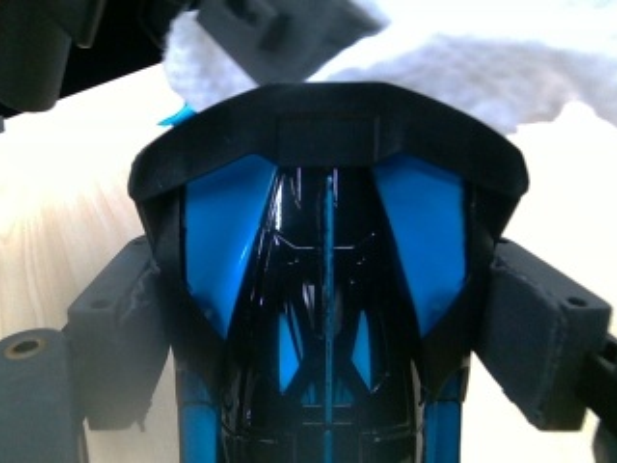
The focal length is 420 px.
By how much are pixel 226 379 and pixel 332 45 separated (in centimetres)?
6.6

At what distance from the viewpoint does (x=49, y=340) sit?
2.31 inches

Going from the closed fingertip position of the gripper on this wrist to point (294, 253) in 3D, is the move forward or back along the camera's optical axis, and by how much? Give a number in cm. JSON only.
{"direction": "back", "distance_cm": 3.9}

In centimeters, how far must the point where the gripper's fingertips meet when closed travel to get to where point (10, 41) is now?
13.1

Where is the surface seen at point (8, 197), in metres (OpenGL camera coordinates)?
(-0.253, 0.029, -0.333)

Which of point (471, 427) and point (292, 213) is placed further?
point (471, 427)

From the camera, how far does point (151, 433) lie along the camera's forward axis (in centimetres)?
17.9

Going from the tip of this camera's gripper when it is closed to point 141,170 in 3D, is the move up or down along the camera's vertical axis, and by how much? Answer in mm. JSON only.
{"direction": "up", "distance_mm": 17}

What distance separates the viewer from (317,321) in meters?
0.075

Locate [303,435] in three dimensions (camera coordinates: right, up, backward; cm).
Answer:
(-0.1, -3.7, -7.6)

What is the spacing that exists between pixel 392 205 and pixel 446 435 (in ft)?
0.144

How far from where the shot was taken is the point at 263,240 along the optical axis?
0.073 m

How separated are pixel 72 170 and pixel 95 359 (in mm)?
347

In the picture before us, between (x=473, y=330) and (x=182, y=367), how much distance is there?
0.056 metres

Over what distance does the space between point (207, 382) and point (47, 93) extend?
14.0 cm

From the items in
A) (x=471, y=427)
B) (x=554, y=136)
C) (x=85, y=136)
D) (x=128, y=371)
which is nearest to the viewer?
(x=128, y=371)

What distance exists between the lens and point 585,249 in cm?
23.3

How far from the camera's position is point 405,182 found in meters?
0.073

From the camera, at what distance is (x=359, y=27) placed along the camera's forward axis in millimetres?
79

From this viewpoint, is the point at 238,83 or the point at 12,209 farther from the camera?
the point at 12,209

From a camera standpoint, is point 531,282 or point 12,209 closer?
point 531,282

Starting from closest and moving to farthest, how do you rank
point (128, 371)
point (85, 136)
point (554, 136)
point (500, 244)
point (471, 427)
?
1. point (128, 371)
2. point (500, 244)
3. point (471, 427)
4. point (554, 136)
5. point (85, 136)

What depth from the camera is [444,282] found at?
77 mm

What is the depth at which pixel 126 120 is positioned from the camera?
0.412 metres

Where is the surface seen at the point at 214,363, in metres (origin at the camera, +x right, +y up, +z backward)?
(-0.017, -0.024, -0.074)

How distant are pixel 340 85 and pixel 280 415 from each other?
58 millimetres

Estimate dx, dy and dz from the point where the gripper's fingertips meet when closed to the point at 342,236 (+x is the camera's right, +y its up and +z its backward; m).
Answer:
(0.006, 0.006, 0.039)
